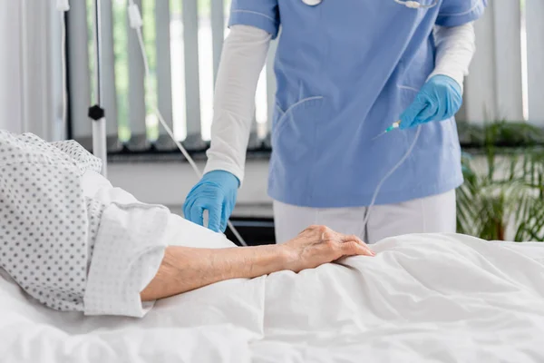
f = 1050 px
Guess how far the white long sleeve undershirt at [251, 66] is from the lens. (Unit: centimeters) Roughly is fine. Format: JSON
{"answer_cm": 213}
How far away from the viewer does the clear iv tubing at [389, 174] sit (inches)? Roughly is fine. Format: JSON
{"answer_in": 83}
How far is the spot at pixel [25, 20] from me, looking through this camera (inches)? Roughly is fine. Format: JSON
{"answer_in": 120}
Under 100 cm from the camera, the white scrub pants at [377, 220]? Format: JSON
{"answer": false}
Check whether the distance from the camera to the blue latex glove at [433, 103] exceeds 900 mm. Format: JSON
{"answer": true}
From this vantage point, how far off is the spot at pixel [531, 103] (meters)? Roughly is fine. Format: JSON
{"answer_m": 3.07}
